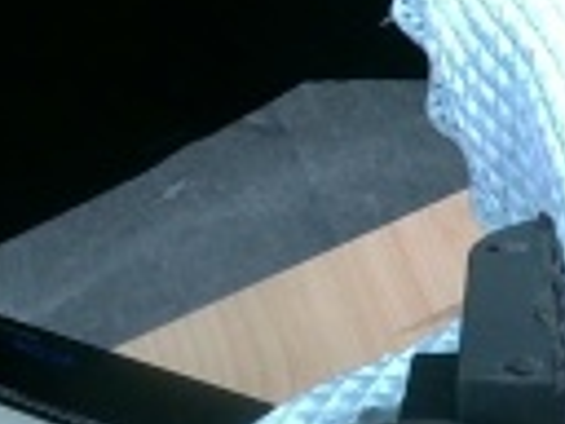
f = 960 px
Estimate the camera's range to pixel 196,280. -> The distance from the camera to pixel 196,280 comes out to 1.40 m.
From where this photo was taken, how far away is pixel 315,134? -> The range from the camera to pixel 315,134 is 1.50 m.
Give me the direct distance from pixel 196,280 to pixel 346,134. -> From pixel 196,280 to pixel 346,134 it is 0.31 m.
